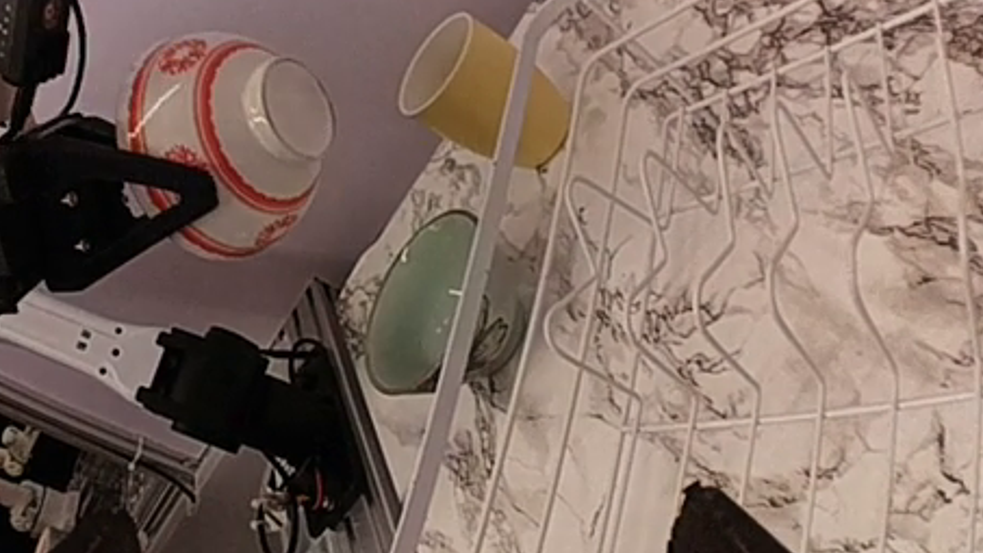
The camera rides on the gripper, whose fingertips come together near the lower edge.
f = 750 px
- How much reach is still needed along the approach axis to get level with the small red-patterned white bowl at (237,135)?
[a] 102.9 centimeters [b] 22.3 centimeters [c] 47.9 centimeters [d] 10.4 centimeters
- [b]
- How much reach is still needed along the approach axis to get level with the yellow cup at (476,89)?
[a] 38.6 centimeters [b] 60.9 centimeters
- [a]
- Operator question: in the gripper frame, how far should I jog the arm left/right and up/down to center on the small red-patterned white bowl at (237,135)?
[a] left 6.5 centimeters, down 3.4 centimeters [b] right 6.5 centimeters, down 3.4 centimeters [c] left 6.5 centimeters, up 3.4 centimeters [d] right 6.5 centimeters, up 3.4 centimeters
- [a]
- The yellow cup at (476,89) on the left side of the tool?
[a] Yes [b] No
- [b]
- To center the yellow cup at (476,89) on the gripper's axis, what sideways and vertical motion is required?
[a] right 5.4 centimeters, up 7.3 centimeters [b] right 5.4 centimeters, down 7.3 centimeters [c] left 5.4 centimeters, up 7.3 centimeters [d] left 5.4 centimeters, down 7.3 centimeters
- [b]
